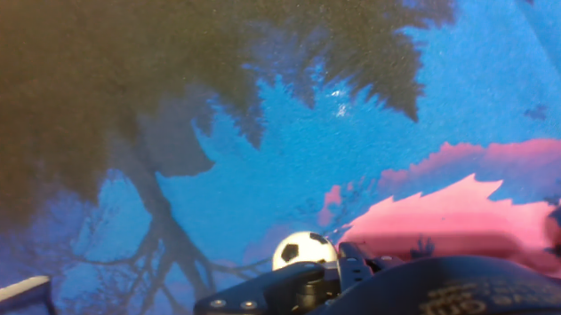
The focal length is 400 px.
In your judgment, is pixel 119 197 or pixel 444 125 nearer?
pixel 444 125

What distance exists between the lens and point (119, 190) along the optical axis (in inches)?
9.75

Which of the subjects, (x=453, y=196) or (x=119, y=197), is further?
(x=119, y=197)

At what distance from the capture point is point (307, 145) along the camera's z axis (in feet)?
0.76

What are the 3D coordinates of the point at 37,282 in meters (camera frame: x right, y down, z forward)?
(-0.146, 0.075, 0.245)

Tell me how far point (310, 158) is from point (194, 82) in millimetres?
84

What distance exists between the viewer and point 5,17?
0.856 feet

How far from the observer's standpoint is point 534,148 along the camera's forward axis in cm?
21.5

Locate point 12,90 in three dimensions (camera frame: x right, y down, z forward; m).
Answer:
(-0.170, -0.043, 0.260)

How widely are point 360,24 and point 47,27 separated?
194 millimetres

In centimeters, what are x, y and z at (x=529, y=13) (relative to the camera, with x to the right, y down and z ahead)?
(13.5, -7.8, 21.7)

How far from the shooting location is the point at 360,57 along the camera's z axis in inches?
9.04

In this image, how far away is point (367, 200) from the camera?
0.23 m

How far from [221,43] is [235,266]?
0.13m

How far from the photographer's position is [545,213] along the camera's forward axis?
0.699ft

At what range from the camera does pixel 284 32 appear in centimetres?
23.7

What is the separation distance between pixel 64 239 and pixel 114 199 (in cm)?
4.1

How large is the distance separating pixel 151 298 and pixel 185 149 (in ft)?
0.30

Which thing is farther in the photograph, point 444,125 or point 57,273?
point 57,273

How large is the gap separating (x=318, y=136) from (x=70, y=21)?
0.561 feet

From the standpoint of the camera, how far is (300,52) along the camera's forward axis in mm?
235
